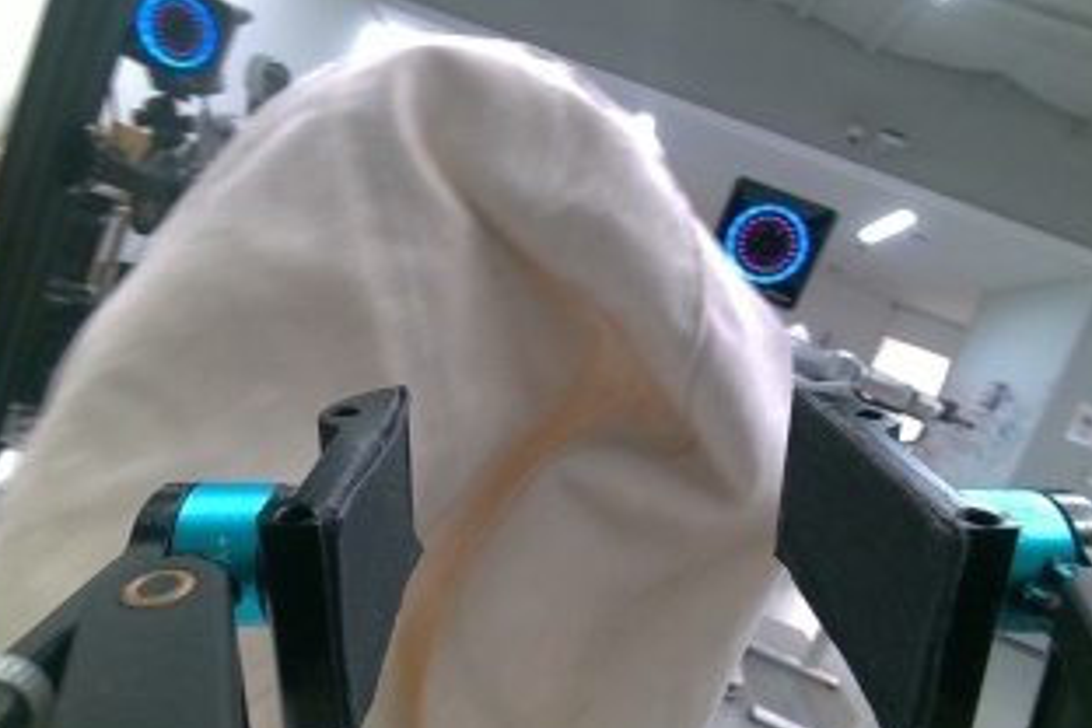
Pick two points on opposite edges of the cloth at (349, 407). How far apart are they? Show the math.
Physical span ~ 16.9 cm
Opposite edges: (134, 273), (740, 650)
Span in pixels = sqrt((740 - 134)**2 + (650 - 273)**2) = 714 px
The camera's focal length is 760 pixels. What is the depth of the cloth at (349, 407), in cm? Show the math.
Depth = focal length * physical span / span in pixels = 760 * 16.9 / 714 = 18.0 cm
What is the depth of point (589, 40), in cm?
453.6
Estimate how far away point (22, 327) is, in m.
1.16
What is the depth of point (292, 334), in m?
0.16
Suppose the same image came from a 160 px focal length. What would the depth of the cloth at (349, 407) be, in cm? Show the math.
Depth = focal length * physical span / span in pixels = 160 * 16.9 / 714 = 3.8 cm
